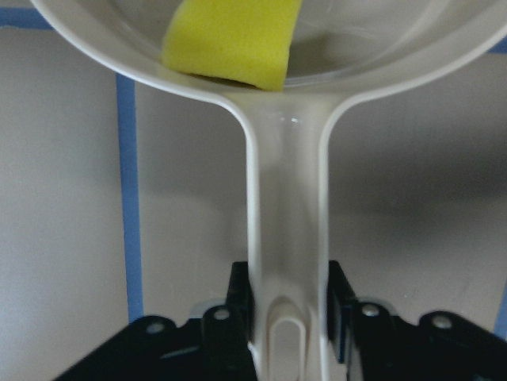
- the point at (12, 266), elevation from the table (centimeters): 0
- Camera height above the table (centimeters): 21
